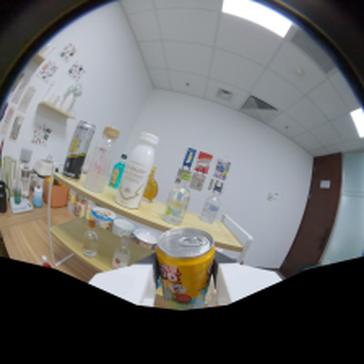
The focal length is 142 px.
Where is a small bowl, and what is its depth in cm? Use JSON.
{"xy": [146, 237], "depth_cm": 67.0}
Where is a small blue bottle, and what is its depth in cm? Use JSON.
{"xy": [119, 172], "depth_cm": 36.5}
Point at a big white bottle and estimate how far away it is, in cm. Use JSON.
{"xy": [139, 169], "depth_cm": 25.1}
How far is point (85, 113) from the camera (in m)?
0.976
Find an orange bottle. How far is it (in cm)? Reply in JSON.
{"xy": [152, 185], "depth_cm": 36.6}
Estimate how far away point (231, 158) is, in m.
2.049
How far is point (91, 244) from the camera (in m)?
0.259
